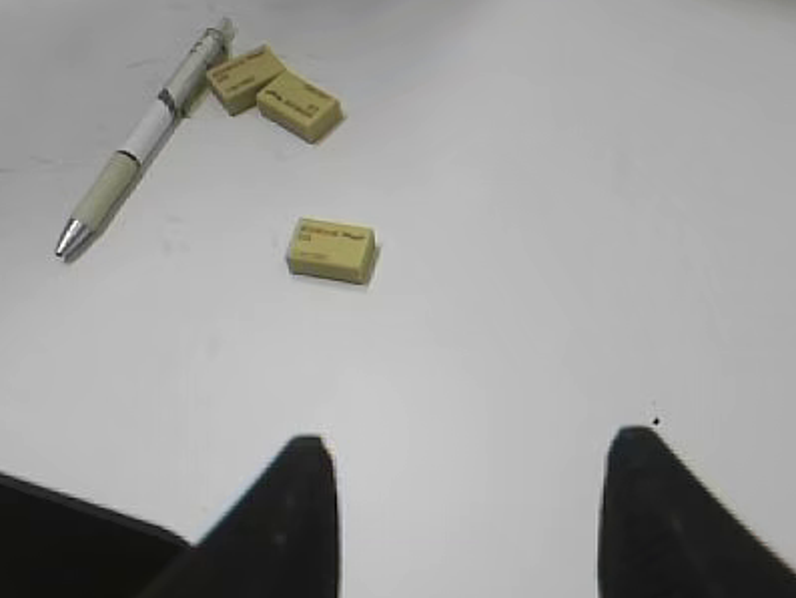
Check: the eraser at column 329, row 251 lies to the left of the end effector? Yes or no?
Yes

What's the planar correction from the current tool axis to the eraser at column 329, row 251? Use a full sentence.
The in-plane displacement from the gripper axis to the eraser at column 329, row 251 amounts to 5.1 cm to the left and 6.3 cm down.

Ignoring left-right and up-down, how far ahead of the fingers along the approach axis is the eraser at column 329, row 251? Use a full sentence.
The axial distance from the jaws to the eraser at column 329, row 251 is 25.1 cm.

